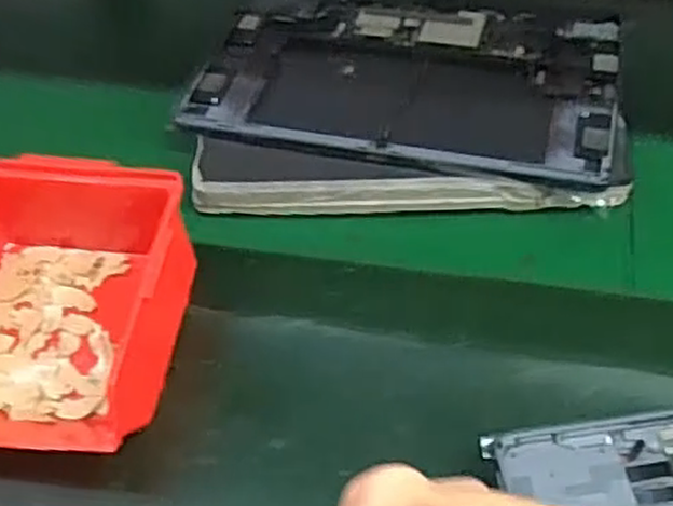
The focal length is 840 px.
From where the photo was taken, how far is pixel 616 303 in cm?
42.1

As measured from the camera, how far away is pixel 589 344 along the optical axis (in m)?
0.406

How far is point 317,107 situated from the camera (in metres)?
0.515

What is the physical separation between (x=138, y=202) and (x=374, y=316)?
0.133 metres

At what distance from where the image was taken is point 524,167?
0.462m

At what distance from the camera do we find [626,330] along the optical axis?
0.408m

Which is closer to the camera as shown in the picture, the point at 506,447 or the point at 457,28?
the point at 506,447

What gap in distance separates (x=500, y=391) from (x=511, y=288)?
0.210 feet

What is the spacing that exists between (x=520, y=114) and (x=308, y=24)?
160 mm

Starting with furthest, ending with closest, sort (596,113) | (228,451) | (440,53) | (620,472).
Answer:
(440,53) → (596,113) → (228,451) → (620,472)

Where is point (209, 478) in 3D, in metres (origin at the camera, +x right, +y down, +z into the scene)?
(-0.057, 0.102, 0.379)

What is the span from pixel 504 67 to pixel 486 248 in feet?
0.447

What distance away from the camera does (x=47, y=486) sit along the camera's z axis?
0.381 m

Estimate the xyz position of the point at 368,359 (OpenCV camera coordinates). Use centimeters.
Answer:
(1.6, 5.3, 41.2)

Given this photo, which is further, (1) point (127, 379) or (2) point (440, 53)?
(2) point (440, 53)

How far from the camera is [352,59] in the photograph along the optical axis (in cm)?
54.0

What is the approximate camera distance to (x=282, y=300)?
435mm

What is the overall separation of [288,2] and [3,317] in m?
0.293

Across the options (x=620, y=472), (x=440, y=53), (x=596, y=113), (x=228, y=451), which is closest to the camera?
(x=620, y=472)

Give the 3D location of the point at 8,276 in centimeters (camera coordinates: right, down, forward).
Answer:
(-17.4, 1.3, 44.5)

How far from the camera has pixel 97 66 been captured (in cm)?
90.3

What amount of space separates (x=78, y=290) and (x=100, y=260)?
0.021 meters

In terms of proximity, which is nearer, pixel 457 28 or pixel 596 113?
pixel 596 113
